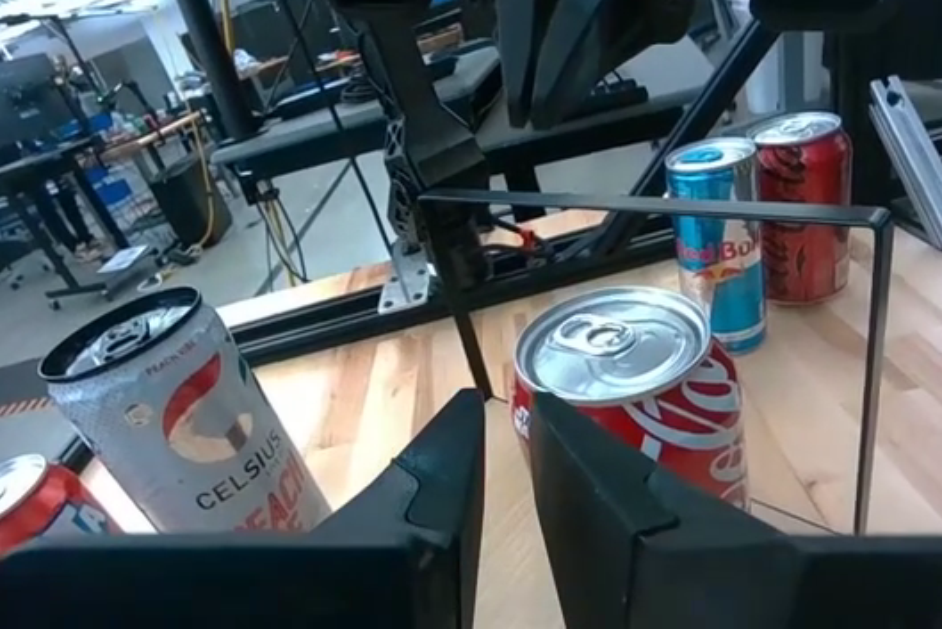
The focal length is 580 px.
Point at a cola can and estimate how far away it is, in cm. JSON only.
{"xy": [620, 351], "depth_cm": 15.6}
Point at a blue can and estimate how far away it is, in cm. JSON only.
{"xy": [711, 175], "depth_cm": 33.5}
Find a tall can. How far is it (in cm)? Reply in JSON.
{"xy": [157, 396], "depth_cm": 17.6}
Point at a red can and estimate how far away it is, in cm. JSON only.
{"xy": [27, 501], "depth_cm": 27.3}
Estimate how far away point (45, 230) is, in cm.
380.9
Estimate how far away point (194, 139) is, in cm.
451.3
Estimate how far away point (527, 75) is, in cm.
13.9
